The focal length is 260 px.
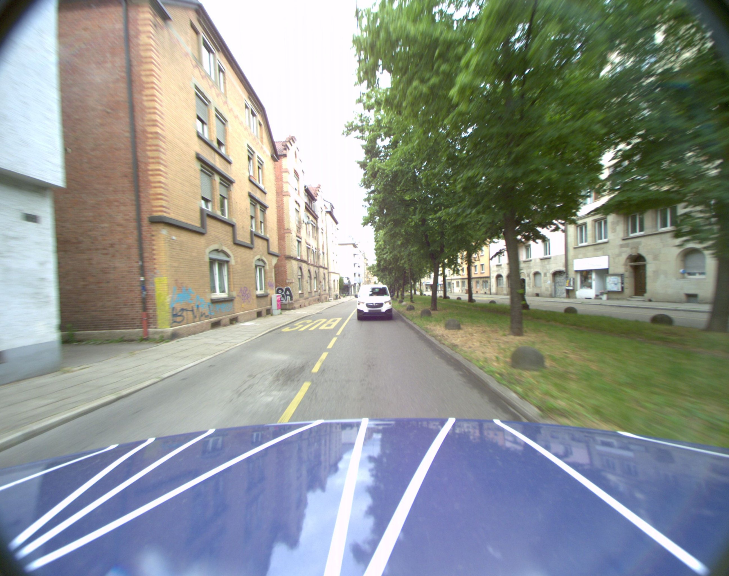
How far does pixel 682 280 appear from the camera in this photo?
15.1m

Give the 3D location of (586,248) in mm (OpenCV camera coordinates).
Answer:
(18680, -3558, 21666)

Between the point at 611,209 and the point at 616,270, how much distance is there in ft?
66.0

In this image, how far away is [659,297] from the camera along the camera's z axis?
16.3 meters

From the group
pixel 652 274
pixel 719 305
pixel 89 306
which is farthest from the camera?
pixel 652 274

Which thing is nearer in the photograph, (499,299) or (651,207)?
(651,207)

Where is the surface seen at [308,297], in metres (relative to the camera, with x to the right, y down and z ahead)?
(-5.92, 0.74, 26.48)

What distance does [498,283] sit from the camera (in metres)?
38.1

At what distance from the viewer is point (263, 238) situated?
15741 millimetres

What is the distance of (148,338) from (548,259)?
3201 cm

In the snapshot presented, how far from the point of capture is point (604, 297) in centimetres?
2003

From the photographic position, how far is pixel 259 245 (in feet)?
50.7

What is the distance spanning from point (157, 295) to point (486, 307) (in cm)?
1621

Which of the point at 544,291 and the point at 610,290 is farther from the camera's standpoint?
the point at 544,291

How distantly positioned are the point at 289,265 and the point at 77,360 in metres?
15.4

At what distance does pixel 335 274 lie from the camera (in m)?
44.4

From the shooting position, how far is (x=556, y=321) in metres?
9.86

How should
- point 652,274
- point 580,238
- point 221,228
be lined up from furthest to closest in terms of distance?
point 580,238
point 652,274
point 221,228

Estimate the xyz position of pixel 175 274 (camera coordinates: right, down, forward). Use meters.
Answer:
(-6.53, -0.55, 8.76)

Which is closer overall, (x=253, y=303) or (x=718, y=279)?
(x=718, y=279)

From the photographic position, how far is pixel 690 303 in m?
14.9

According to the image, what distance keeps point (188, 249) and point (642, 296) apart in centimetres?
2724

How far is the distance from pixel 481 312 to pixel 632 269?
14241mm
